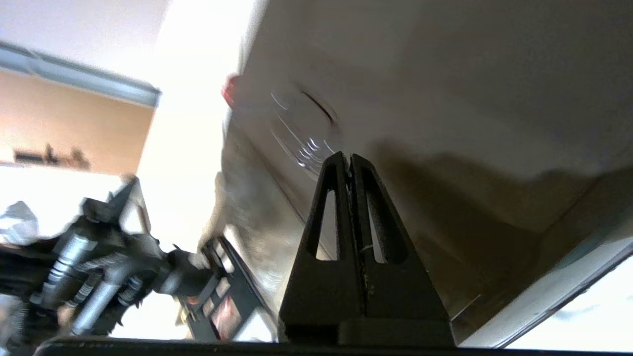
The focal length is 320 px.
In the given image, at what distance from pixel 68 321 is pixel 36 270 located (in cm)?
9.6

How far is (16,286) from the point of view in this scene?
0.39 metres

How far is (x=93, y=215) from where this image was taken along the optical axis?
1.343 ft

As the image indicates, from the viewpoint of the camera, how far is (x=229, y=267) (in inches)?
21.79

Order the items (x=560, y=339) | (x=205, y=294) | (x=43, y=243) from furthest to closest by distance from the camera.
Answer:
(x=205, y=294)
(x=43, y=243)
(x=560, y=339)

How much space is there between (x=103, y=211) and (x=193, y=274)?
17.1 cm

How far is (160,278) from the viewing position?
1.569ft

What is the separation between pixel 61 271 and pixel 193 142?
0.40m

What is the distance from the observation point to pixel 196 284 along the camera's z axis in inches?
20.72

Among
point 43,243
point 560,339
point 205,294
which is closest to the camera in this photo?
point 560,339

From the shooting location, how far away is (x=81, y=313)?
437 millimetres

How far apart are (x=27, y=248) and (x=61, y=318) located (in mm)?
114

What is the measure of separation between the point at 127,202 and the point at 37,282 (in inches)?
5.44

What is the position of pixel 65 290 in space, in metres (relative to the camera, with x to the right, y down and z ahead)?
(-0.327, 0.144, 0.414)

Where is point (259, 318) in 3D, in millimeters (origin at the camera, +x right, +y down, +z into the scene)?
(-84, 201, 463)

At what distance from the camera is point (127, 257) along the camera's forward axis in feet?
1.39

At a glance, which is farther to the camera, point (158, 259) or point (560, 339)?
point (158, 259)

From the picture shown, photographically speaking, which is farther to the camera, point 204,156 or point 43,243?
point 204,156

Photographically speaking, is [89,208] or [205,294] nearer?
[89,208]

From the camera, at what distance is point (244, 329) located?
47.8 centimetres

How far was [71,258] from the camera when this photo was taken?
15.58 inches

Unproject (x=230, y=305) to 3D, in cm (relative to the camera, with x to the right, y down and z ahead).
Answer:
(-14.1, 20.4, 51.8)

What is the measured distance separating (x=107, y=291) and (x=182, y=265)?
0.336 feet
